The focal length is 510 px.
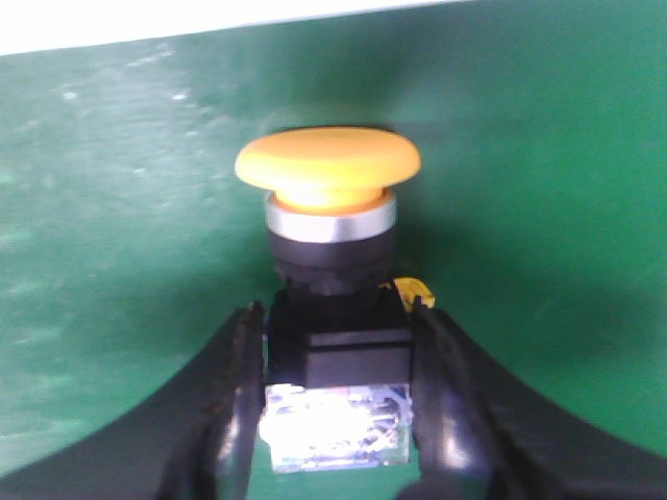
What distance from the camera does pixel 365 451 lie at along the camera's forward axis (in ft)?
0.42

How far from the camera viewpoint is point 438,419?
10.0 cm

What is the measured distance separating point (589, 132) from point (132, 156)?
121 mm

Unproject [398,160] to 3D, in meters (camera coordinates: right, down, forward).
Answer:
(0.014, -0.015, 0.114)

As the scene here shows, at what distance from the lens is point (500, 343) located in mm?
157

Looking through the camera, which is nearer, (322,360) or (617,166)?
(322,360)

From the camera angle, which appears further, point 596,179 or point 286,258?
point 596,179

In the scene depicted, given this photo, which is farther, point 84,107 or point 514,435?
point 84,107

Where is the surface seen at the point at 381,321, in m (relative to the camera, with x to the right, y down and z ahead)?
(0.011, 0.022, 0.118)

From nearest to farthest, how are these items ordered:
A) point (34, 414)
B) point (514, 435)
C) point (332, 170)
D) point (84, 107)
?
point (514, 435) < point (332, 170) < point (84, 107) < point (34, 414)

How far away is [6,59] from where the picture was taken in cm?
12.9

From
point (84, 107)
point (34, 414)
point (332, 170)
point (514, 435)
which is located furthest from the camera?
point (34, 414)

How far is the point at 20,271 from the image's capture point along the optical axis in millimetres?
145

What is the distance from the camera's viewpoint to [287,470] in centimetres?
13.0

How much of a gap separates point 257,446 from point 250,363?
0.241ft

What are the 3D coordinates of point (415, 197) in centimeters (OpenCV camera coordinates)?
(2.2, -0.8, 14.0)

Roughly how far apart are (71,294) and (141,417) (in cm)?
8.4

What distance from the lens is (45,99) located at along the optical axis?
5.18 inches

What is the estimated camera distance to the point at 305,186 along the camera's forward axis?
109mm

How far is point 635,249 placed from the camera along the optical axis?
0.15 meters

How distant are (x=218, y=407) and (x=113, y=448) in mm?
17

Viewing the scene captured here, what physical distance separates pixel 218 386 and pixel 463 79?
0.306 ft

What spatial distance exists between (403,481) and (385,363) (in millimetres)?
77
